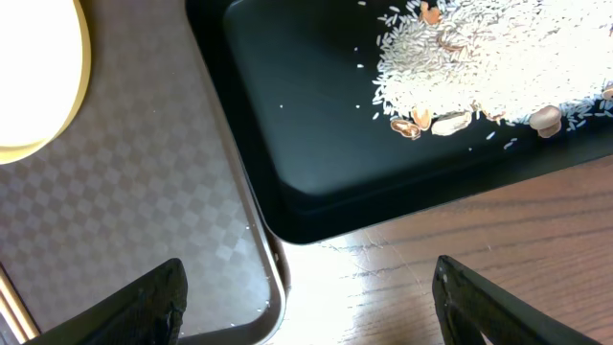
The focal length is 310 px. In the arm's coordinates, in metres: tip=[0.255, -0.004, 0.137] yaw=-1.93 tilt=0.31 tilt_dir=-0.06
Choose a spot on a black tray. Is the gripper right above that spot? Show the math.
Black tray: at (343, 176)
Spot straight below the gripper: (321, 190)
Error right in the picture ≈ 0.016 m
Error up in the picture ≈ 0.011 m
Picture right, in the arm's axes = (cos(yaw), sin(yaw)) = (cos(-1.93), sin(-1.93)) = (-0.352, -0.936)
Picture up, in the arm's axes = (-sin(yaw), cos(yaw)) = (0.936, -0.352)
Move = error right · picture right + error up · picture up = 0.016 · (-0.352, -0.936) + 0.011 · (0.936, -0.352) = (0.005, -0.019) m
Target = tip + move = (0.255, -0.004) + (0.005, -0.019) = (0.260, -0.023) m
Distance to move = √(0.005² + (-0.019)²) = 0.01965 m
Lined up (within 0.02 m)? 0.01965 < 0.02, so yes
